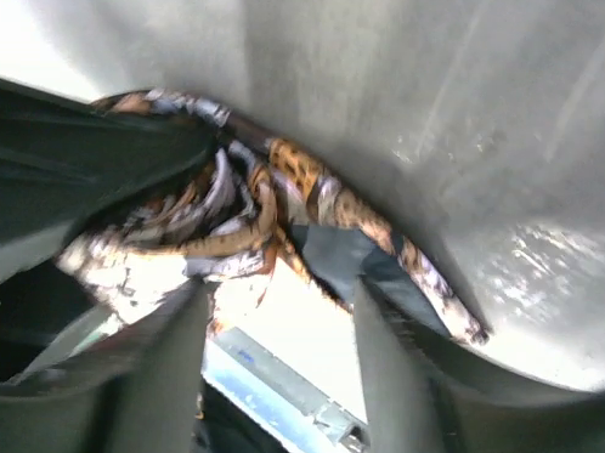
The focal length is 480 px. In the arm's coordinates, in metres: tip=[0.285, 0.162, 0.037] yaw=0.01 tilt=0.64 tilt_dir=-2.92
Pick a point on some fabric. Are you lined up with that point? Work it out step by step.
Fabric: pixel (264, 204)
Spot straight below the gripper: (280, 284)
Gap right in the picture ≈ -0.015 m
Gap up in the picture ≈ 0.018 m
Picture right, in the arm's axes = (cos(yaw), sin(yaw)) = (cos(0.01), sin(0.01)) = (1.000, 0.010)
Picture up, in the arm's axes = (-sin(yaw), cos(yaw)) = (-0.010, 1.000)
Move = gap right × picture right + gap up × picture up = -0.015 × (1.000, 0.010) + 0.018 × (-0.010, 1.000) = (-0.015, 0.018) m
Target = tip + move = (0.285, 0.162) + (-0.015, 0.018) = (0.270, 0.180) m
Distance to move = √((-0.015)² + 0.018²) = 0.023 m
Lined up (within 0.02 m)? 0.023 ≥ 0.02, so no
